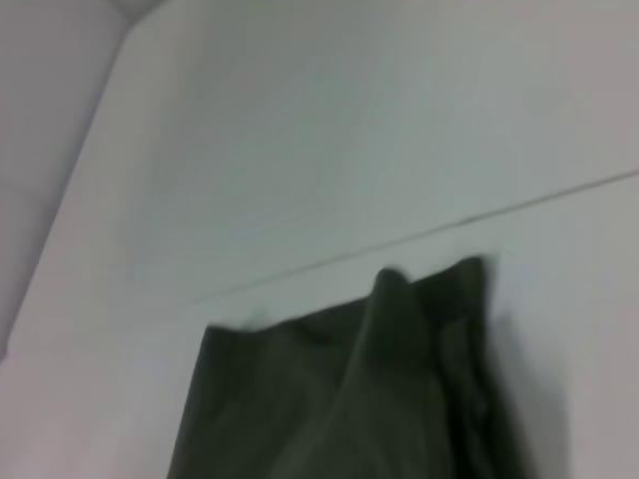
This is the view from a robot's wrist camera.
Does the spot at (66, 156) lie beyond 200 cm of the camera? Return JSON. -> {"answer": false}
